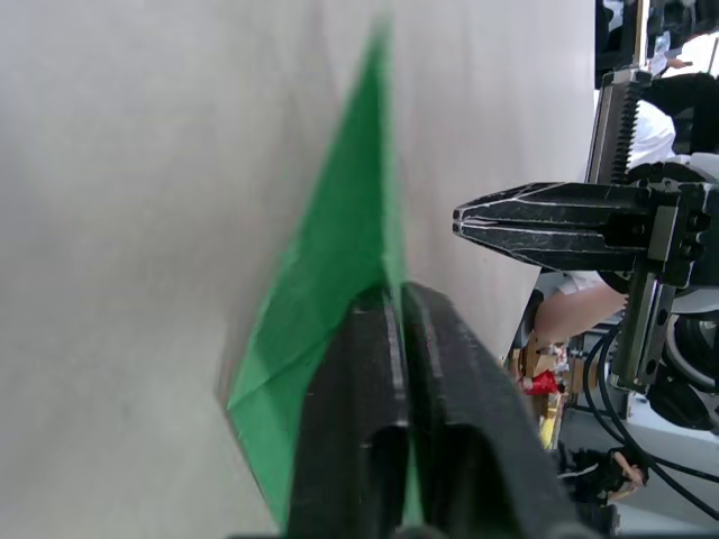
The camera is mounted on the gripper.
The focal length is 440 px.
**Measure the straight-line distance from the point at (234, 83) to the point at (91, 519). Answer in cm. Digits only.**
9.9

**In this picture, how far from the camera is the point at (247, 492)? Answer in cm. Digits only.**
11.7

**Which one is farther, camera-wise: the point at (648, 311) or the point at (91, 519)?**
point at (648, 311)

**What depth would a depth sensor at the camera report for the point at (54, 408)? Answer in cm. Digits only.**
8.0

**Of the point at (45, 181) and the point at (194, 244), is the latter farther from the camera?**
Yes.

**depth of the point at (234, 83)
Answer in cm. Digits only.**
10.6

